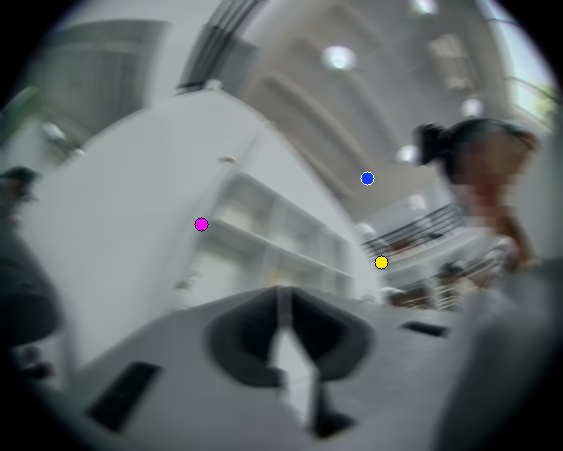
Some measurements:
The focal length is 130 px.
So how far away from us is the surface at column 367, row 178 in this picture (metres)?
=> 4.59 metres
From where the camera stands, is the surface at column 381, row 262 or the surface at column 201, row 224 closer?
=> The surface at column 201, row 224
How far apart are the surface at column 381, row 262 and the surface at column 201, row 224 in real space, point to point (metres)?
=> 4.75 metres
